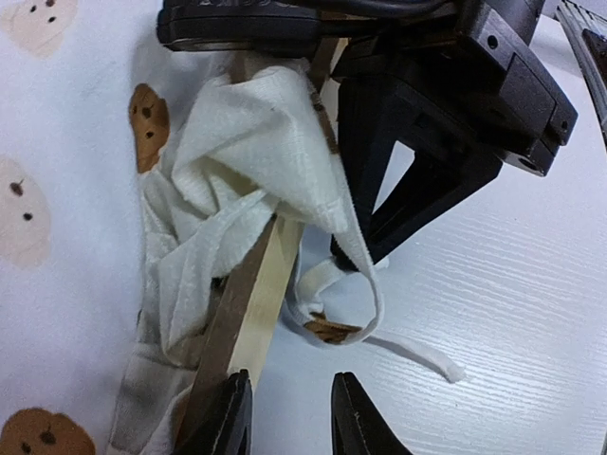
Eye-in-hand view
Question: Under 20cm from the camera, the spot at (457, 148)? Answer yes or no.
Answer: Yes.

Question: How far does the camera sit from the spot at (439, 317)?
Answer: 18.4cm.

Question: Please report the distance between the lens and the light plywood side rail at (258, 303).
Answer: 10.7cm.

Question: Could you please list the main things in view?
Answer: Patterned fabric, wooden rail, black robotic gripper, white surface

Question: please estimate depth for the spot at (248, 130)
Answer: 9.5cm.

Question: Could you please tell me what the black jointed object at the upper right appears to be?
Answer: It appears to be a robotic gripper.

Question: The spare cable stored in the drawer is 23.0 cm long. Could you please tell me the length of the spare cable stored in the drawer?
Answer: The spare cable is 23.0 cm long.

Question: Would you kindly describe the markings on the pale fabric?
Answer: The pale fabric has brown and beige round shapes with small dark spots on them.

